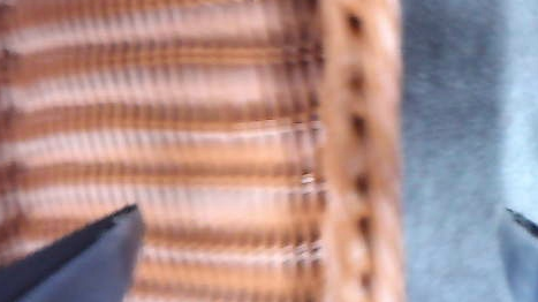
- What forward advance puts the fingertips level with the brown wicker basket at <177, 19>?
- I'd say 6.7 centimetres.
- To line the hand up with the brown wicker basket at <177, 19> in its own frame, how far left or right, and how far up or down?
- The gripper should go 5.3 centimetres left and 3.9 centimetres up.
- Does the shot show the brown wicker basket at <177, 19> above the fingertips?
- Yes.
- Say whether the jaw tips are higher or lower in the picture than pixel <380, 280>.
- In the picture, the jaw tips appear higher than pixel <380, 280>.
